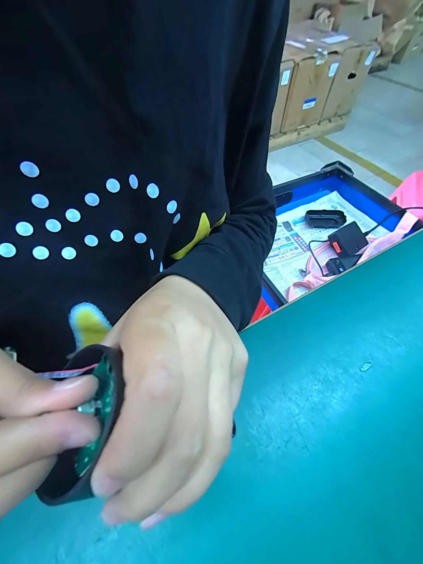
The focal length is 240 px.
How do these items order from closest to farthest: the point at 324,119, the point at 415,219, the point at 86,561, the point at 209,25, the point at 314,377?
the point at 209,25, the point at 86,561, the point at 314,377, the point at 415,219, the point at 324,119

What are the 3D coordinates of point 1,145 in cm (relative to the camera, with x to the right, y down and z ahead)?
(-10.9, -7.1, 12.3)

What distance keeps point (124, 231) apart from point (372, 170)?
80.87 inches

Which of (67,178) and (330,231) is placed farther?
(330,231)

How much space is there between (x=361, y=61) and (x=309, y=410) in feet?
7.161

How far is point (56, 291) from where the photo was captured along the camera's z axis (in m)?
0.167

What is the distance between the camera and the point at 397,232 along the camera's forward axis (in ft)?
1.996

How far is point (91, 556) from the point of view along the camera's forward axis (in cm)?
14.5

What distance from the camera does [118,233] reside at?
16.8cm

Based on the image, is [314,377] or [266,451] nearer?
[266,451]

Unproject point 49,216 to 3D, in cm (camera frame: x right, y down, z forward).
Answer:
(-10.4, -4.2, 15.2)

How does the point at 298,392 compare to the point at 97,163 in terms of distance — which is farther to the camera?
the point at 298,392

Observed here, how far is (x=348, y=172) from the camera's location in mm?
694

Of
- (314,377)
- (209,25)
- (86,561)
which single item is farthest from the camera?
(314,377)

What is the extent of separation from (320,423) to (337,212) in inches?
25.61

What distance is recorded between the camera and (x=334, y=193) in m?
0.740

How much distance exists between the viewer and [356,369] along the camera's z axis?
0.676 feet

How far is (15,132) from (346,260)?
63.0cm

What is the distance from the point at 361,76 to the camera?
154.8cm

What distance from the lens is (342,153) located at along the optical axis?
5.602 ft

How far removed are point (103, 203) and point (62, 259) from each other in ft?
0.160

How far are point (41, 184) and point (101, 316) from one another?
3.93 inches

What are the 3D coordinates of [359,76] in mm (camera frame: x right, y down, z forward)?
(969, -1350, 1552)
